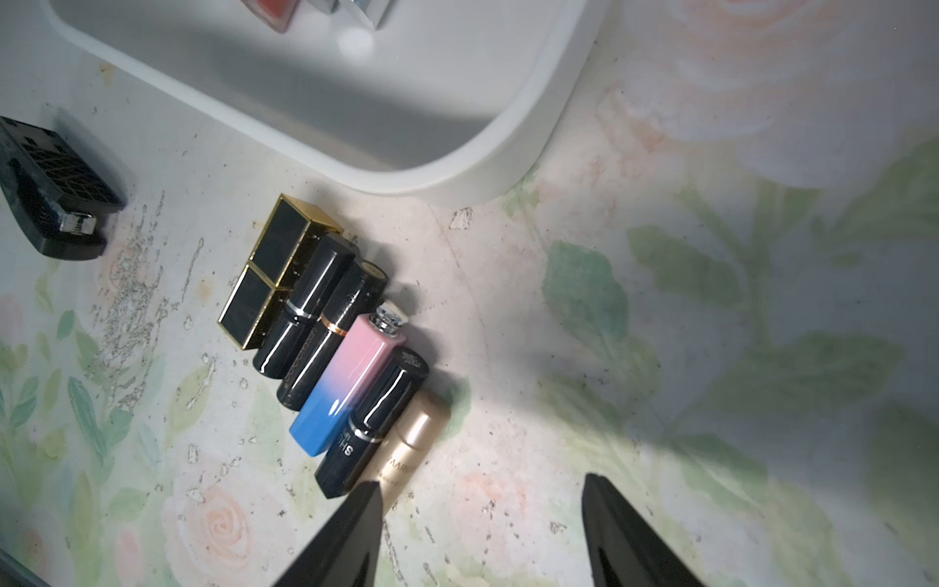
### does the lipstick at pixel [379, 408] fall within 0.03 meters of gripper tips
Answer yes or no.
no

